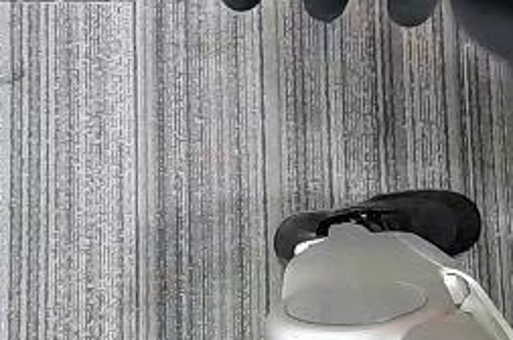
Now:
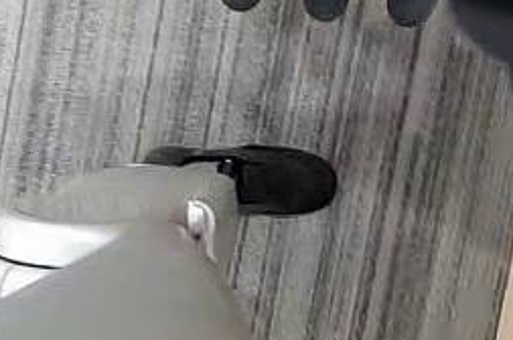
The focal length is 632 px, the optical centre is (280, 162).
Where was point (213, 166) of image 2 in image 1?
[357, 225]
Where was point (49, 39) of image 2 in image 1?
[163, 134]
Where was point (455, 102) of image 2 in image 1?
out of view
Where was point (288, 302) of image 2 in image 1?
out of view
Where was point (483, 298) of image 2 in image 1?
out of view
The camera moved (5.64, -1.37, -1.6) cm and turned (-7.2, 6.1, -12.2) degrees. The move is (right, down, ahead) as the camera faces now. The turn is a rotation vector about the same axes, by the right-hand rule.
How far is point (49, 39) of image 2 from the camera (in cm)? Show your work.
In image 1: (163, 134)
Lens distortion: small
With the camera's turn undone = (163, 134) rotated by (7.2, -6.1, 12.2) degrees = (107, 20)
Parallax in x = 107 - 49 = 58 px
Pixels from centre = 107 - 280 = -173 px
Depth = (focal length * move right - pixels from centre * move ahead) / parallax = (632 * 5.64 - (-173) * (-1.6)) / 58 = (3564.48 - 276.8) / 58 = 3287.68 / 58 = 56.7 cm
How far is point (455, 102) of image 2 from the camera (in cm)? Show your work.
In image 1: out of view, so can't triangulate
Depth by eye: about 63.4 cm
